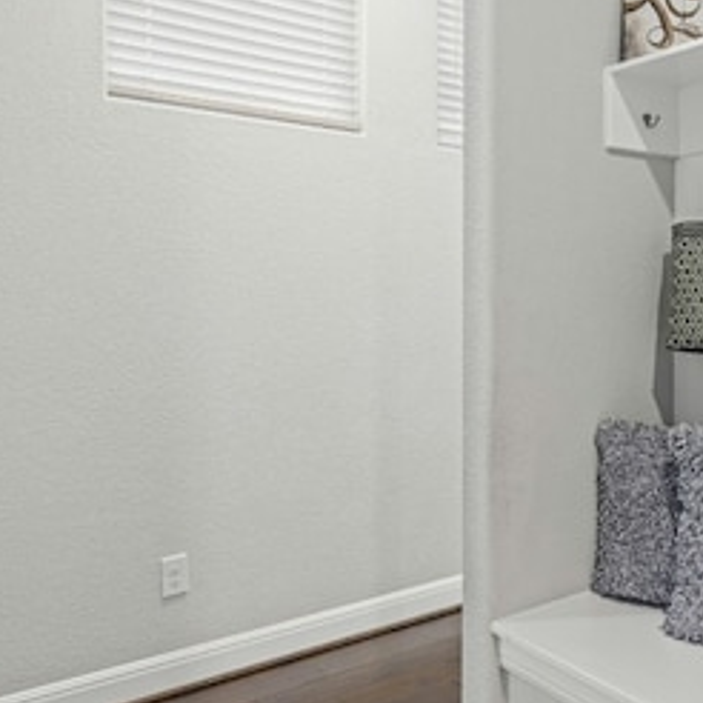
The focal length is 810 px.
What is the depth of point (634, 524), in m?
1.702
